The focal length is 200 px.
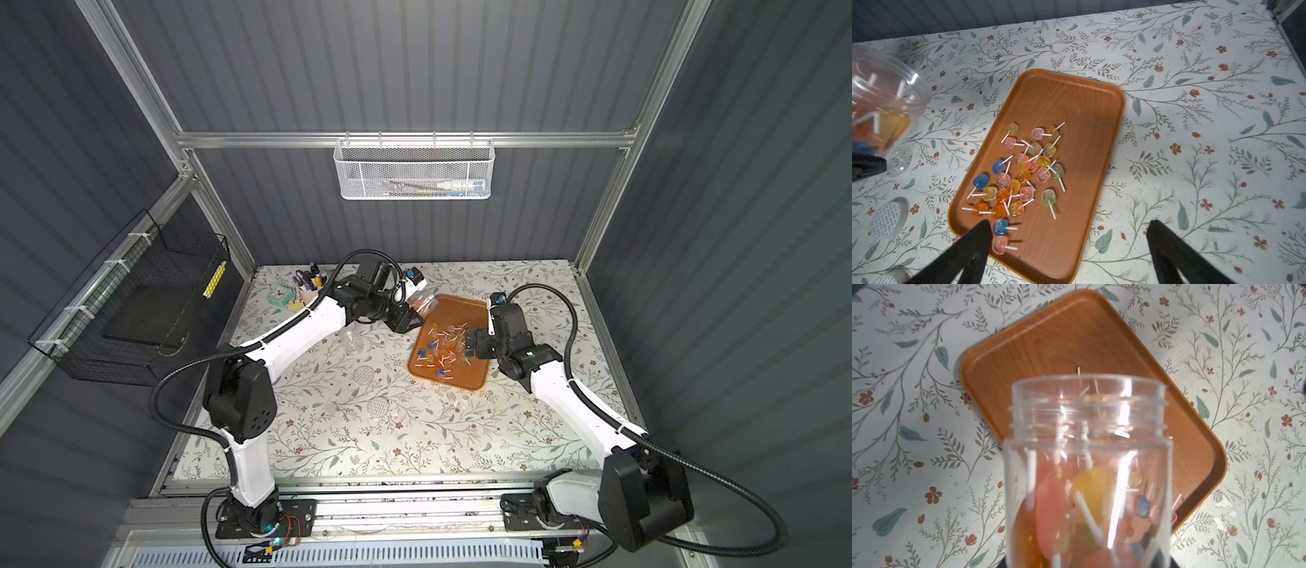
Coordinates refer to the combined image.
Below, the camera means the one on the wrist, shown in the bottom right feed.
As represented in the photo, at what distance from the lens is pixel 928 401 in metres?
0.246

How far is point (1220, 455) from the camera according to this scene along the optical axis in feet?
0.856

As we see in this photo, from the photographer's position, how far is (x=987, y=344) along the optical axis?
260 mm

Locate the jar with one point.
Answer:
[1089, 437]

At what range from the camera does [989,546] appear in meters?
0.219

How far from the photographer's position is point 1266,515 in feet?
0.848

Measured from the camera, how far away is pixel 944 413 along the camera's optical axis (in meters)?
0.245

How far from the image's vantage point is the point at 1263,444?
282 millimetres

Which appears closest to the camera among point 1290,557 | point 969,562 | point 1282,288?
point 969,562

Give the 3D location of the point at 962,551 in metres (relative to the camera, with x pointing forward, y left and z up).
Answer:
(0.215, 0.122, -0.124)

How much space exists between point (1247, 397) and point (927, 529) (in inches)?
17.43

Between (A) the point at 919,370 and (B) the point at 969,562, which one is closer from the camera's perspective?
(B) the point at 969,562

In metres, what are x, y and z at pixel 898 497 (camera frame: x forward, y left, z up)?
(0.220, 0.192, -0.071)

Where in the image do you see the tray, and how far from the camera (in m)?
(1061,342), 0.280 m

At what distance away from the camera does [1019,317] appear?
286mm

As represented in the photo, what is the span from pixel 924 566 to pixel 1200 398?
38.4 cm

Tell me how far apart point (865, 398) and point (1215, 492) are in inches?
17.20

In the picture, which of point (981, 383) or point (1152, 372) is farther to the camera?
point (1152, 372)

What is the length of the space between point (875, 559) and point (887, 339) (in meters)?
0.232
